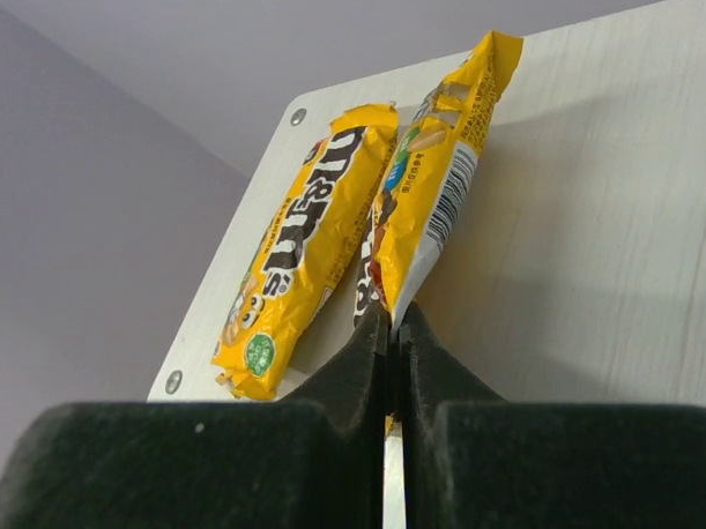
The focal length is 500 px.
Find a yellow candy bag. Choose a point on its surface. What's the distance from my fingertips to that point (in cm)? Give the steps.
Where the fingertips would meet: at (394, 311), depth ≈ 15.0 cm
Yellow candy bag: at (310, 240), depth ≈ 18.5 cm
Ahead = object depth - fingertip depth = 18.5 - 15.0 = 3.5 cm
Right of the fingertips ≈ -3.1 cm
Down from the fingertips ≈ -2.2 cm
Total distance = √(ahead² + right² + down²) = √(3.5² + (-3.1)² + (-2.2)²) = 5.2 cm
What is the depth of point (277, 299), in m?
0.18
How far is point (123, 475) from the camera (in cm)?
3.2
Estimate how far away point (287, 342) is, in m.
0.17
